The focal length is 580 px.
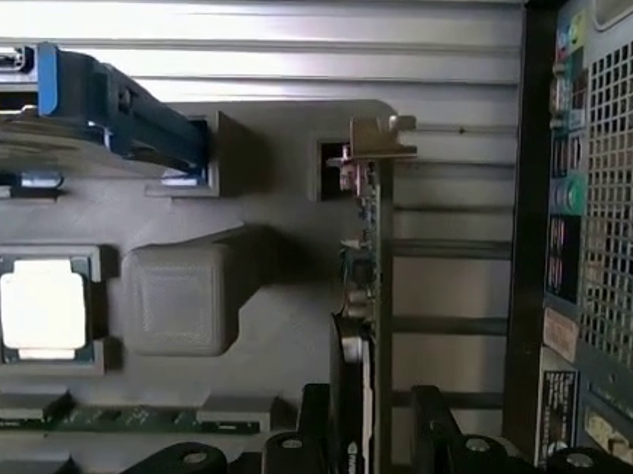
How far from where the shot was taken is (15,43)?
29.9cm

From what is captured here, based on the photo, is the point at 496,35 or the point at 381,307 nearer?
the point at 381,307

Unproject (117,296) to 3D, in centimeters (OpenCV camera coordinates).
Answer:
(-10.2, 3.1, 29.5)

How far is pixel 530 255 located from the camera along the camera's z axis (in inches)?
10.70

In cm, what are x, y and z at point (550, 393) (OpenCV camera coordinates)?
(11.4, 7.6, 27.5)

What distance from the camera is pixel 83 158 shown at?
20.4cm

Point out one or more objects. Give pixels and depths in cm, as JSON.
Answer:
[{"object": "square silver CPU chip", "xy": [44, 308], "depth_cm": 28.2}, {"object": "gpu", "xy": [365, 273], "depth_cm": 22.1}, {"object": "blue-framed hard drive", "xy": [96, 107], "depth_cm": 14.4}, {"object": "grey holder", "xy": [277, 327], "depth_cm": 29.3}]

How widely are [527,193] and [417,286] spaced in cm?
7.1

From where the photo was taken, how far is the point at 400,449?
0.300 m

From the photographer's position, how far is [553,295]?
0.260m

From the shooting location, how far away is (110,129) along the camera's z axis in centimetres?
15.4

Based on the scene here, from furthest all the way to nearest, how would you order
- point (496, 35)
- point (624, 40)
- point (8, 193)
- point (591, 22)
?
point (496, 35) > point (8, 193) > point (591, 22) > point (624, 40)

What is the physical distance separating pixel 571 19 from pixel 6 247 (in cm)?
28.6

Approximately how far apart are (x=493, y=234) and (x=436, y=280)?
3.7 centimetres

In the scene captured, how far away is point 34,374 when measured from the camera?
0.288 meters

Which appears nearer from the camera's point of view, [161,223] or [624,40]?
[624,40]

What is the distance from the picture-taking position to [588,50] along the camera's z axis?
230mm

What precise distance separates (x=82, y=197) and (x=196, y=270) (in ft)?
0.561
